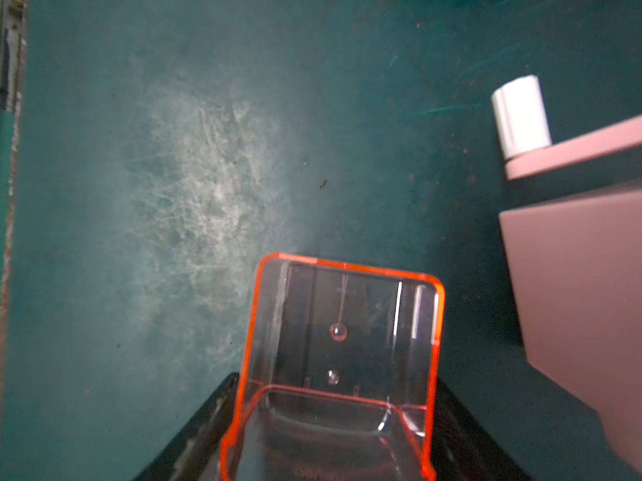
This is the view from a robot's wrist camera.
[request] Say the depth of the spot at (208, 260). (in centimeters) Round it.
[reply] About 10 centimeters
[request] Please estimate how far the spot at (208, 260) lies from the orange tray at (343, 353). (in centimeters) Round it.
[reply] About 6 centimeters
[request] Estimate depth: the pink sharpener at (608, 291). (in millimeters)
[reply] About 60 millimeters
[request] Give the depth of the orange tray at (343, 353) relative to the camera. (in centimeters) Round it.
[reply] About 10 centimeters
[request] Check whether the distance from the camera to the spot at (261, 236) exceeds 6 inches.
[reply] No
